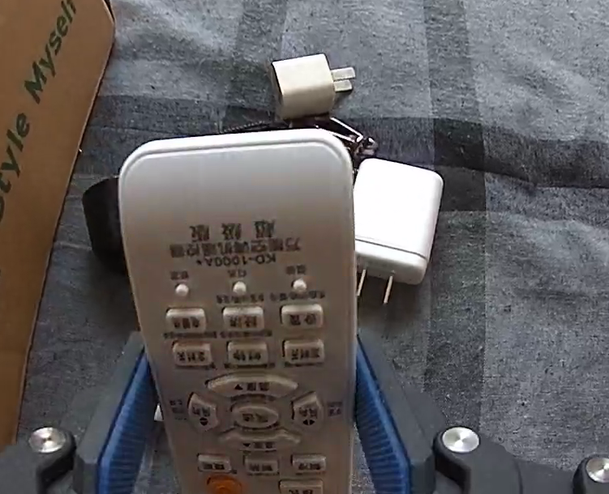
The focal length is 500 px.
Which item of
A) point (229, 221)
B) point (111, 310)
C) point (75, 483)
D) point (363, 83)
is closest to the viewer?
point (75, 483)

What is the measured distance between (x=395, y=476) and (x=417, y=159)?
0.643 ft

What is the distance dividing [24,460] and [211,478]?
0.202ft

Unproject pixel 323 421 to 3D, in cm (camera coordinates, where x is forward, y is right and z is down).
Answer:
(11.1, 0.5, 4.0)

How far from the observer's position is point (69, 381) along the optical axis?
21.4cm

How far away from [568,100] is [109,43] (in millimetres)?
282

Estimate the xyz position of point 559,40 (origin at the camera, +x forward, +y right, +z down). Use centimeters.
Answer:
(28.1, 17.3, -13.3)

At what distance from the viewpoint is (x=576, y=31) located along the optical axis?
11.14 inches

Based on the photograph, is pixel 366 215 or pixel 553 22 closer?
pixel 366 215

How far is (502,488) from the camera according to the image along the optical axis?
0.070 m

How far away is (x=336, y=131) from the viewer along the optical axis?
0.260m

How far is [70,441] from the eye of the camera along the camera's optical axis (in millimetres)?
76

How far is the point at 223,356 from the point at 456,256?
16.3 cm

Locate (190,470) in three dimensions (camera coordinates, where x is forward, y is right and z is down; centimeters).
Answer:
(12.0, -2.8, 5.9)

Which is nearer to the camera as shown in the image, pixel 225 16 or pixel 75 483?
pixel 75 483

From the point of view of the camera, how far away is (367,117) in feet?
0.867

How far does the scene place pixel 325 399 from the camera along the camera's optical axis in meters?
0.109

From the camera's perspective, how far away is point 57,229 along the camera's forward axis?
24.0 cm

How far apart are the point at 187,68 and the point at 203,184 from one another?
20.8cm

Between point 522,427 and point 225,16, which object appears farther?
point 225,16

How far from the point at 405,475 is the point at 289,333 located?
0.127 ft

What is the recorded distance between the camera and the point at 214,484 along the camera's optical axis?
12.2cm

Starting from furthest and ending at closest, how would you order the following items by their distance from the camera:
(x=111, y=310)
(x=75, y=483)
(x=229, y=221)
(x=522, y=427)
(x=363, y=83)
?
(x=363, y=83) → (x=111, y=310) → (x=522, y=427) → (x=229, y=221) → (x=75, y=483)
